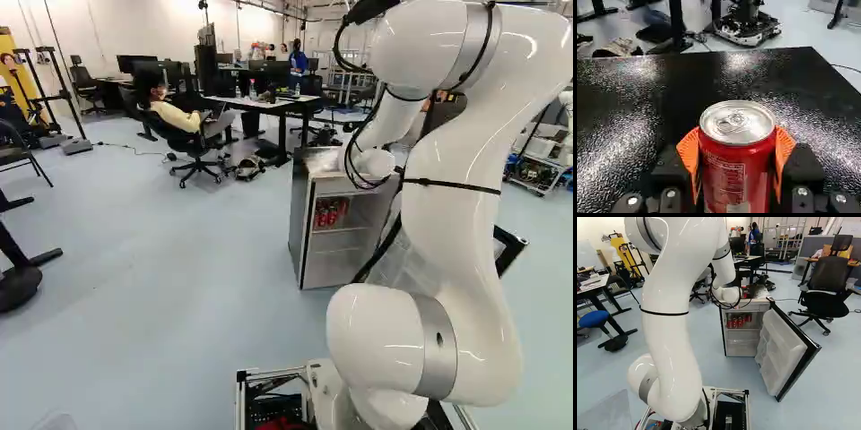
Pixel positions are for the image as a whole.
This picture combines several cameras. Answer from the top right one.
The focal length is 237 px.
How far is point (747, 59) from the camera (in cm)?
45.3
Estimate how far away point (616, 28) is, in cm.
248.1
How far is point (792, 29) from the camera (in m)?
2.74
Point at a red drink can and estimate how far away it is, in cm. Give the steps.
Pixel: (736, 180)
Opposite edges: (702, 168), (768, 168)
Span in the image = 768 - 702 = 66 px
Actual span: about 4.8 cm
Depth = focal length * actual span / span in the image = 237 * 4.8 / 66 = 17.2 cm
